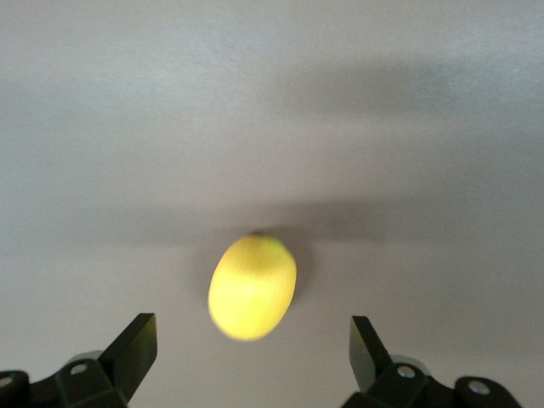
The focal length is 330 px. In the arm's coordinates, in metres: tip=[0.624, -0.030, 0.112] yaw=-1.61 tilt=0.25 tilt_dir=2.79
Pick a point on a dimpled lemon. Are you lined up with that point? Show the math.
Dimpled lemon: pixel (252, 286)
Where the gripper would land: (267, 261)
Offset right in the image ≈ -0.010 m
Offset up in the image ≈ -0.013 m
Image right, in the arm's axes = (cos(yaw), sin(yaw)) = (cos(-1.61), sin(-1.61)) = (-0.039, -0.999)
Image up, in the arm's axes = (-sin(yaw), cos(yaw)) = (0.999, -0.039)
Move = offset right · image right + offset up · image up = -0.010 · (-0.039, -0.999) + (-0.013) · (0.999, -0.039) = (-0.013, 0.010) m
Target = tip + move = (0.624, -0.030) + (-0.013, 0.010) = (0.611, -0.020) m
Distance to move = √((-0.013)² + 0.010²) = 0.016 m
Lined up (within 0.02 m)? 0.016 < 0.02, so yes
